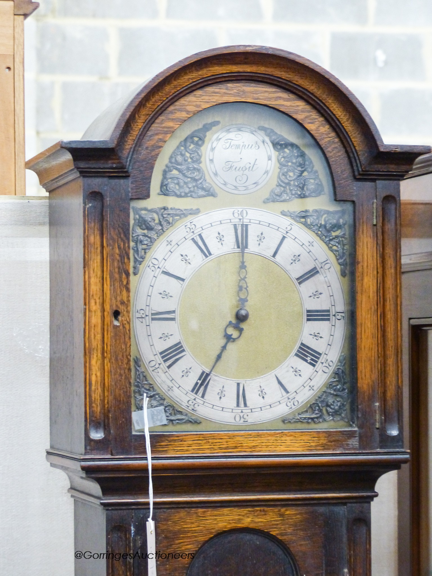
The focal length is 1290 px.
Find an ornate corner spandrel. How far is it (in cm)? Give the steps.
Location: (188, 167)
Endpoints: (179, 197), (202, 124)
Size in the image = √((202 − 179)² + (197 − 124)²) = 77 px
Actual size ≈ 8.5 cm
Distance from the camera = focal length × actual size / size in the image = 1290 × 8.5 / 77 = 142.4 cm
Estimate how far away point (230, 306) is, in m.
1.439
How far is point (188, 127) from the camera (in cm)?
143.8
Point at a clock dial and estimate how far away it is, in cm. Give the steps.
Location: (243, 278)
Endpoints: (234, 102), (250, 427)
Size in the image = √((250 − 234)² + (427 − 102)²) = 325 px
Actual size ≈ 36.3 cm
Distance from the camera = focal length × actual size / size in the image = 1290 × 36.3 / 325 = 144.1 cm
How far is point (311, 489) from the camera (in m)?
1.448
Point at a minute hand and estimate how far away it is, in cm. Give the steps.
Location: (242, 281)
Endpoints: (242, 221), (242, 321)
Size in the image = 321 − 221 = 100 px
Actual size ≈ 11.2 cm
Distance from the camera = focal length × actual size / size in the image = 1290 × 11.2 / 100 = 144.5 cm
